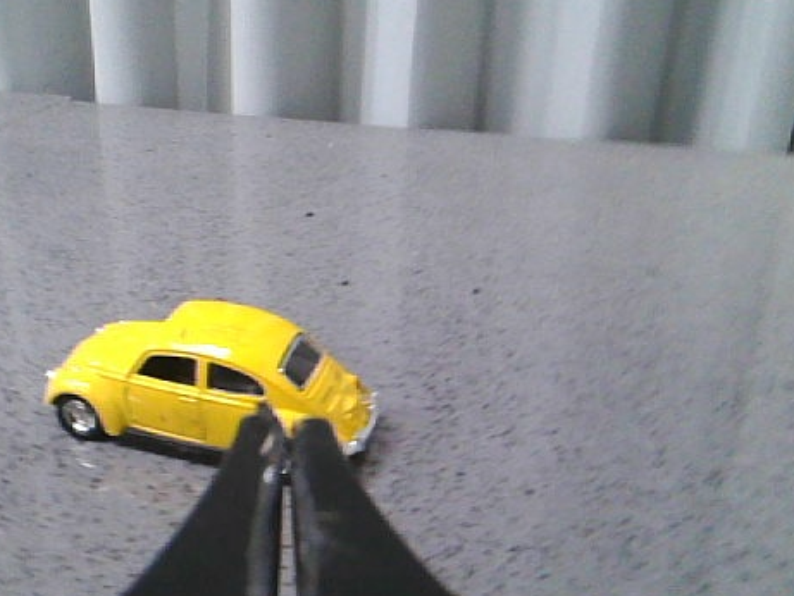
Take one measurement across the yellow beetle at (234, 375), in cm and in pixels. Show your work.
Physical size ≈ 10.0 cm
Edge pixels: (65, 363), (363, 385)
Size in the image = √((363 - 65)² + (385 - 363)²) = 299 px
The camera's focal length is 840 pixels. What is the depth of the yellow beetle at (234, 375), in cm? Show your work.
Distance from the camera = focal length × physical size / size in the image = 840 × 10.0 / 299 = 28.1 cm
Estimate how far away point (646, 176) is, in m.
0.543
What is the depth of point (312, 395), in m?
0.258
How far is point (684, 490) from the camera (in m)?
0.258
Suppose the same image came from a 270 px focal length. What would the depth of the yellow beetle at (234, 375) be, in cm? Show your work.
Distance from the camera = focal length × physical size / size in the image = 270 × 10.0 / 299 = 9.0 cm
